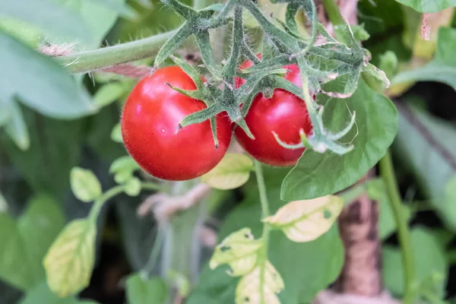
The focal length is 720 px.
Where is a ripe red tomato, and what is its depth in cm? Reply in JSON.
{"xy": [162, 126], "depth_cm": 22.5}
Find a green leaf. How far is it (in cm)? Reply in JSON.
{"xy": [349, 163], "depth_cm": 23.9}
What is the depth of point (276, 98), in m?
0.23
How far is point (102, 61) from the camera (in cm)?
22.9
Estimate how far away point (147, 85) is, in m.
0.23
